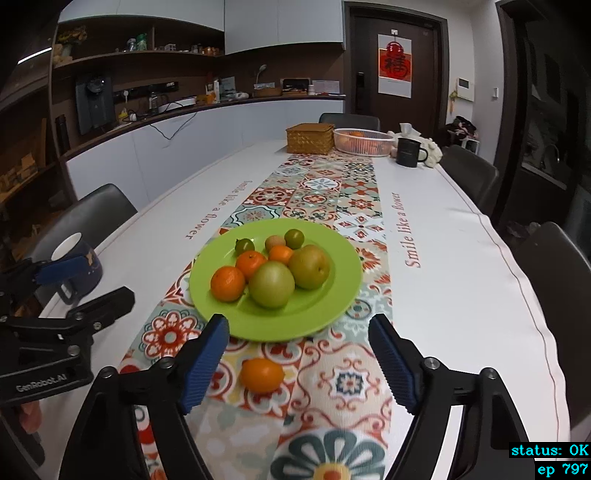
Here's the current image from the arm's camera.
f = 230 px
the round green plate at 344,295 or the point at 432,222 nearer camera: the round green plate at 344,295
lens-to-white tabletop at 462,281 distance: 27.2 centimetres
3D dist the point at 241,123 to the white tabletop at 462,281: 199.7 centimetres
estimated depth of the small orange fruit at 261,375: 16.6 centimetres
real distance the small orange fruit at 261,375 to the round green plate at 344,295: 12.2 centimetres
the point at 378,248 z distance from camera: 33.6 centimetres
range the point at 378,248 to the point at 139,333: 35.7 centimetres
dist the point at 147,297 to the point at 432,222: 51.3 centimetres
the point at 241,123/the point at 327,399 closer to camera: the point at 327,399
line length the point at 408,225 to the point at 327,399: 33.5 centimetres
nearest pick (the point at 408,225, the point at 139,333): the point at 139,333
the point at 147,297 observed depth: 26.3 centimetres
